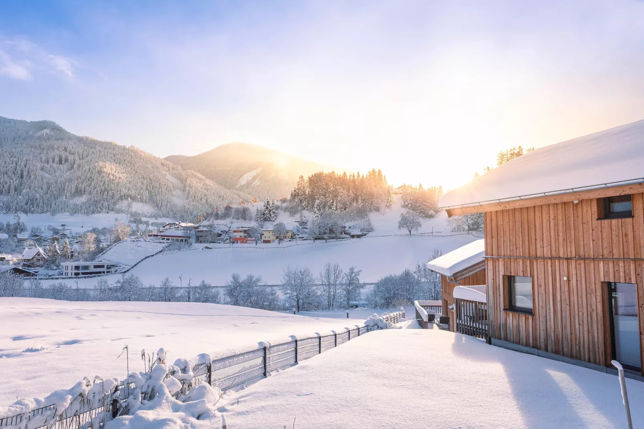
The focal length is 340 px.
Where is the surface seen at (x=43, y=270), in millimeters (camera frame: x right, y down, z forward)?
(-57461, 11459, 69812)

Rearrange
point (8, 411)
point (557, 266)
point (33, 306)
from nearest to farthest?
point (8, 411) → point (557, 266) → point (33, 306)

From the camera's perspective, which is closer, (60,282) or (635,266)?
(635,266)

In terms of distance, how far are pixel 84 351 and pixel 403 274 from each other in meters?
43.6

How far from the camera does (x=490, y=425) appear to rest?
3977 millimetres

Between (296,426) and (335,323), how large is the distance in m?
16.5

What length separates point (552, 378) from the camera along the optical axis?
5707mm

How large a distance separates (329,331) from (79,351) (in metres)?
6.45

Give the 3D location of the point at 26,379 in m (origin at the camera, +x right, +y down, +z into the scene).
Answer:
(-4.81, 2.69, 5.51)

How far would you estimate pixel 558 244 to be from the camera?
24.1ft

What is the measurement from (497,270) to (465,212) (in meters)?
1.71

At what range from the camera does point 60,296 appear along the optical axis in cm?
4531

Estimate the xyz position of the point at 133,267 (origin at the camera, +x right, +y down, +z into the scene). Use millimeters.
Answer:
(-36837, 10295, 66062)

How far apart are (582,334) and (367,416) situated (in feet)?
18.0

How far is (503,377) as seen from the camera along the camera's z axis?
18.8ft

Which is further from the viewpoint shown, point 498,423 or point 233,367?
point 233,367

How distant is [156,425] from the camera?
3.63m

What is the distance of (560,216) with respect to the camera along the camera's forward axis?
24.1ft

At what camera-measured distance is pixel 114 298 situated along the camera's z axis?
47062 millimetres

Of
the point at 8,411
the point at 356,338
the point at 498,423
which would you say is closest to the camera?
the point at 8,411

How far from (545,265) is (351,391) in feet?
18.0

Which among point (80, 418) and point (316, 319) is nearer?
point (80, 418)

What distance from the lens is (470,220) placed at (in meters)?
79.6
